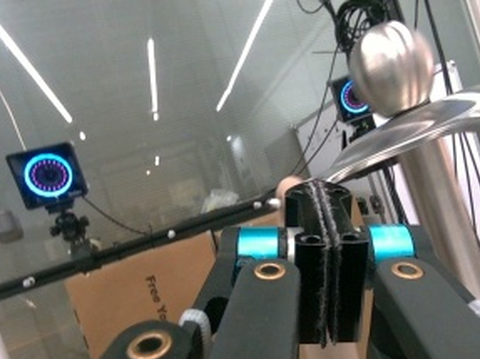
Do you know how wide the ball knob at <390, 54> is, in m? about 0.030 meters
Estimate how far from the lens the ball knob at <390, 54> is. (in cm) about 13.6 centimeters
